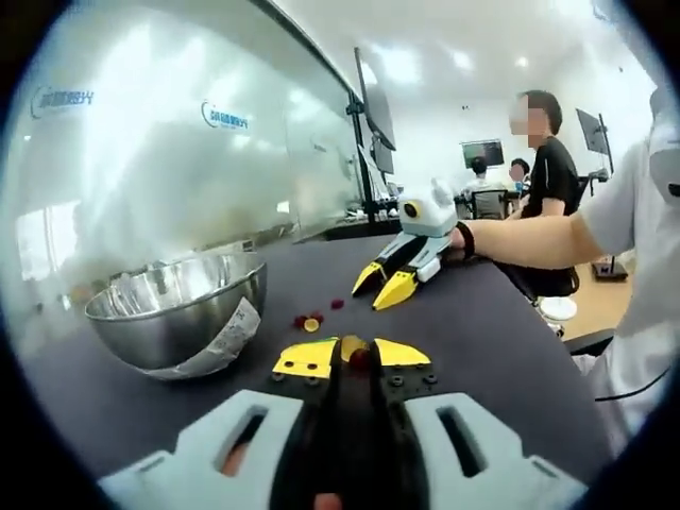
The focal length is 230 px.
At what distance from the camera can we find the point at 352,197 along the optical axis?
88.78 inches

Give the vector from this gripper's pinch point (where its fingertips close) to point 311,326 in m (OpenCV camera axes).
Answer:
(-0.036, 0.036, 0.108)

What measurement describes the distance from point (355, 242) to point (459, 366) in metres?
0.62

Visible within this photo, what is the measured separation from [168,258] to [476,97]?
14.135 feet

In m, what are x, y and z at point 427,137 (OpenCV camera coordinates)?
(1.321, -1.797, 3.206)

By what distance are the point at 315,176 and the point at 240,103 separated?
76.6 cm

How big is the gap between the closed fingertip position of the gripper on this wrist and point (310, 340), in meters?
0.10

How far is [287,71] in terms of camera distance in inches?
40.17

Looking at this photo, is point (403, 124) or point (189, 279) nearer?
point (189, 279)

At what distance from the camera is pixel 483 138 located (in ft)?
9.43

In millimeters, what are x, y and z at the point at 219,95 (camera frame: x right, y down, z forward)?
(-481, -573, 598)

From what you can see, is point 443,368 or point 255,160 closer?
point 443,368

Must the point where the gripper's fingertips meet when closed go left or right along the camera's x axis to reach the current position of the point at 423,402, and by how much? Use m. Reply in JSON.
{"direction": "right", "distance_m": 0.027}

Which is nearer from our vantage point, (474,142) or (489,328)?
(489,328)

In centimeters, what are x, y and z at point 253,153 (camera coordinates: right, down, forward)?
(-40.0, -40.0, 84.1)

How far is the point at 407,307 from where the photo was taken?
0.812 feet

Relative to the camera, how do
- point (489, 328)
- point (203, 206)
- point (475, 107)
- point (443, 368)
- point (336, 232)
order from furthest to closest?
point (475, 107) > point (336, 232) > point (203, 206) > point (489, 328) > point (443, 368)

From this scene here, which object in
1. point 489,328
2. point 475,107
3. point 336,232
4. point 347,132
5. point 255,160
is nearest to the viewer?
point 489,328

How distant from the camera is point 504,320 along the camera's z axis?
17.0cm

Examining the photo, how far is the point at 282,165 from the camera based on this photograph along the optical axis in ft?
3.47

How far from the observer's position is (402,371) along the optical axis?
0.256 ft

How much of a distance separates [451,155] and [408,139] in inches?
29.54

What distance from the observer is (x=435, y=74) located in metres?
2.52

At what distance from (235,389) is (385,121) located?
47.09 inches

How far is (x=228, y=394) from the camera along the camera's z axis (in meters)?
0.13

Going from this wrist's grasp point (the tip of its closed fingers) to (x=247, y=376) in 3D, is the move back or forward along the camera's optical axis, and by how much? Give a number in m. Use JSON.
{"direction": "forward", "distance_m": 0.031}

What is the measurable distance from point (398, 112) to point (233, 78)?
3.32 m
